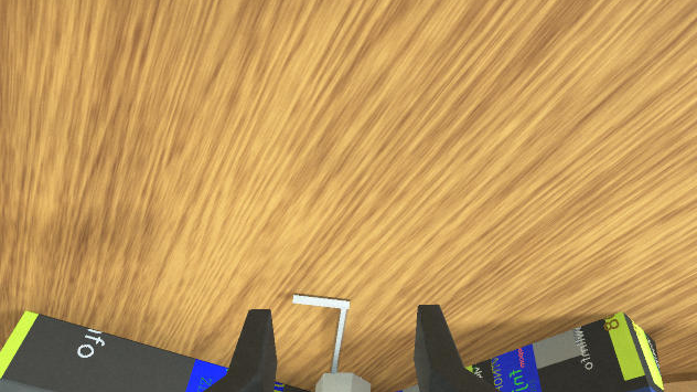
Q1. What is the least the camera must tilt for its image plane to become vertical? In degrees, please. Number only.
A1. 45

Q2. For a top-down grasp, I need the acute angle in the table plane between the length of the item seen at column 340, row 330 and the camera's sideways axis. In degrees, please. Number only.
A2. 85

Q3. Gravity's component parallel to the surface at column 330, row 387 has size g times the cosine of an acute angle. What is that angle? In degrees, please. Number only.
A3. 0

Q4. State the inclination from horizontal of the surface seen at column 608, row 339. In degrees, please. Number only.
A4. 90

